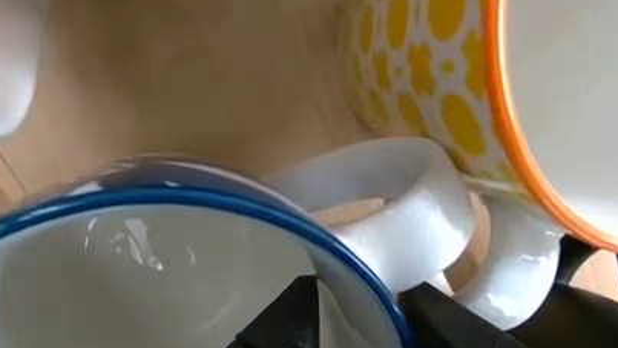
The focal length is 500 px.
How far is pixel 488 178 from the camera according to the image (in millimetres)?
94

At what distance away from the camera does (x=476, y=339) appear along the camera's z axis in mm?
73

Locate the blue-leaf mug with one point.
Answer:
(108,318)

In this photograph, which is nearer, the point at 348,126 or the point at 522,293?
the point at 522,293

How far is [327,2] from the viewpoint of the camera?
0.17m

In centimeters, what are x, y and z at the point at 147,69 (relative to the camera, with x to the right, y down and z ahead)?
(-5.0, -3.2, 16.0)

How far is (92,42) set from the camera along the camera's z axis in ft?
0.51

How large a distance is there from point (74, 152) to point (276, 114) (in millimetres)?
83

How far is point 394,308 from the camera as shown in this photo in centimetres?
8.2

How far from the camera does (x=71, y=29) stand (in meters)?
0.15

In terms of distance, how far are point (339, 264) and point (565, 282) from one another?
140mm

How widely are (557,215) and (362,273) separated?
0.04 metres

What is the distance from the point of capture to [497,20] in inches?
3.04

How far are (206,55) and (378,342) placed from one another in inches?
4.33

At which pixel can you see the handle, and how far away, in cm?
(407, 219), 9.5 cm

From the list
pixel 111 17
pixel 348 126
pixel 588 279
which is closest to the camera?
pixel 111 17

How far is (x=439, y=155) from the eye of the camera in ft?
0.34

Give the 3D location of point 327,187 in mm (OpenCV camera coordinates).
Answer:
(5, 4, 125)

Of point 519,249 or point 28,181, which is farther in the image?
point 28,181
